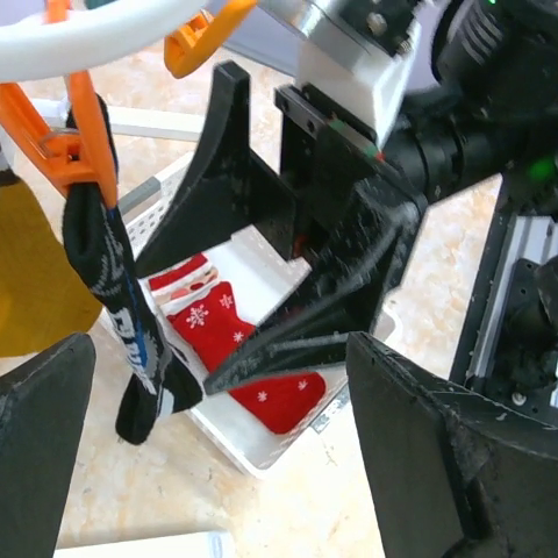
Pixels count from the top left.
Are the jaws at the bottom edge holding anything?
No, they are open with nothing between them that they are gripping.

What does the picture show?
A black sock hangs from an orange clip near a black robot gripper, with red snowflake-patterned fabric in a white basket below.

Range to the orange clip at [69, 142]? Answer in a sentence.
Relative to the camera, the orange clip at [69, 142] sits at a depth of 145 millimeters.

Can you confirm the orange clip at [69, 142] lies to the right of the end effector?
No.

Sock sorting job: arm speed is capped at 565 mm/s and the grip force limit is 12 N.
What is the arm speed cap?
The arm speed is capped at 565 mm/s.

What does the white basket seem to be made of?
Plastic

